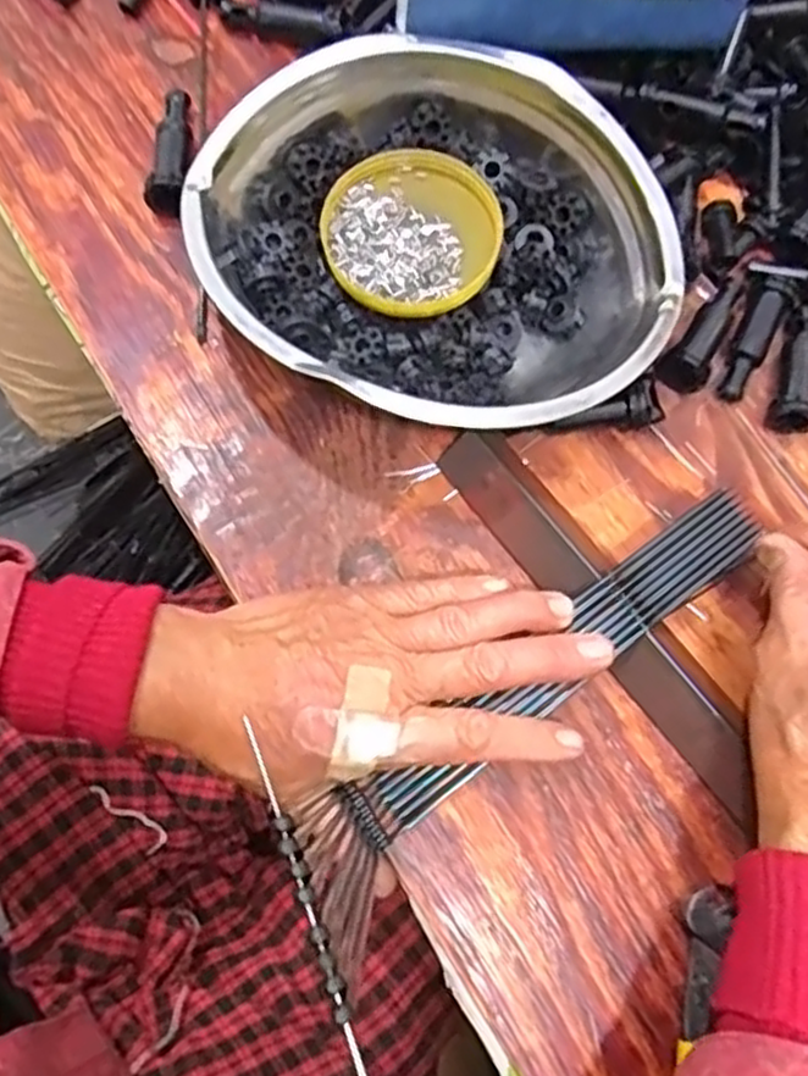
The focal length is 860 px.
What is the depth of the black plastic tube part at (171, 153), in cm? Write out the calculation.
Endpoints: (185, 91), (159, 215)
Real size ≈ 6.3 cm
Size in pixels = √((185 − 159)² + (215 − 91)²) = 127 px
Depth = focal length × real size / size in pixels = 860 × 6.3 / 127 = 42.7 cm
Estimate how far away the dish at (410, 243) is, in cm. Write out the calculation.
Endpoints: (318, 233), (504, 233)
Real size ≈ 8.8 cm
Size in pixels = 504 − 318 = 186 px
Depth = focal length × real size / size in pixels = 860 × 8.8 / 186 = 40.7 cm
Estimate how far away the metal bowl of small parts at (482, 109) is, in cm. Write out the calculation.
Endpoints: (182, 237), (680, 237)
Real size ≈ 23.1 cm
Size in pixels = 680 − 182 = 498 px
Depth = focal length × real size / size in pixels = 860 × 23.1 / 498 = 39.9 cm
